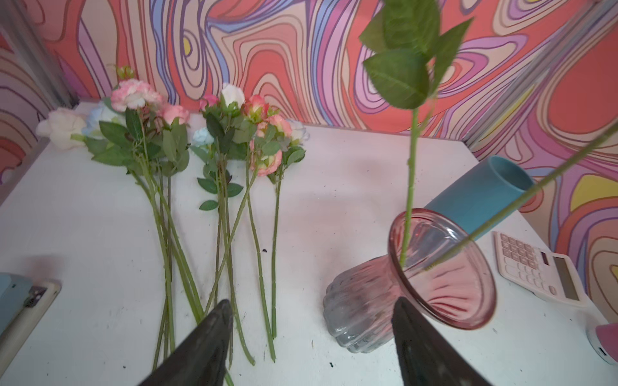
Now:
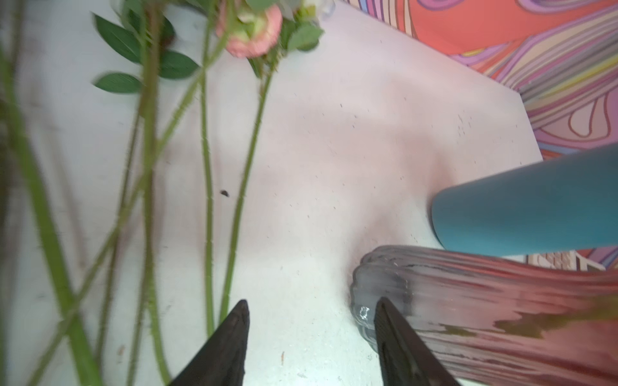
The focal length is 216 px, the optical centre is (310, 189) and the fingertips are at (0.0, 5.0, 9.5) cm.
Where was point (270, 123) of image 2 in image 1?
[284, 207]
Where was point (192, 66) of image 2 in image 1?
[240, 187]
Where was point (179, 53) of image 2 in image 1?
[233, 183]
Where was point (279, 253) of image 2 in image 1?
[300, 280]
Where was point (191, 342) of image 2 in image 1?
[259, 336]
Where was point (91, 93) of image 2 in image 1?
[197, 213]
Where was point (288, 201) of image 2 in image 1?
[301, 249]
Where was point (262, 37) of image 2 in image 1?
[273, 164]
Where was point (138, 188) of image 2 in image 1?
[224, 254]
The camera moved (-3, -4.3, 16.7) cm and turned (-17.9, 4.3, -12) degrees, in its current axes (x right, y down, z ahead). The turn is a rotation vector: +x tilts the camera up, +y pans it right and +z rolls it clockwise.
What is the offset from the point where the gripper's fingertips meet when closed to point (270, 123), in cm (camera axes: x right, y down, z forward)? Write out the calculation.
In image 1: (284, 207)
Lens distortion: small
Without the rotation = (284, 207) rotated by (17.9, -4.3, 12) degrees = (270, 131)
Parallax in y = 131 - 123 = 8 px, too small to triangulate
Estimated depth ~ 25.5 cm
Right of the camera ~ -4.7 cm
Down from the camera ~ -7.3 cm
Offset = (right, down, depth) - fingertips = (-4.7, -7.3, 25.5) - (0.0, 5.0, 9.5) = (-4.7, -12.3, 16.0) cm
Between the fingers? no
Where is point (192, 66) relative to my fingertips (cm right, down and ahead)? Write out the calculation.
In image 1: (240, 187)
Lens distortion: small
Without the rotation = (240, 187) rotated by (17.9, -4.3, 12) degrees = (226, 98)
Parallax in x = 226 - 192 = 34 px
Pixels from centre = 226 - 310 = -84 px
Depth = (focal length * move right - pixels from centre * move ahead) / parallax = (216 * (-3) - (-84) * 16.7) / 34 = (-648 - (-1402.8)) / 34 = 754.8 / 34 = 22.2 cm
Right of the camera ~ -12.2 cm
Down from the camera ~ -12.0 cm
Offset = (right, down, depth) - fingertips = (-12.2, -12.0, 22.2) - (0.0, 5.0, 9.5) = (-12.2, -17.0, 12.7) cm
Between the fingers? no
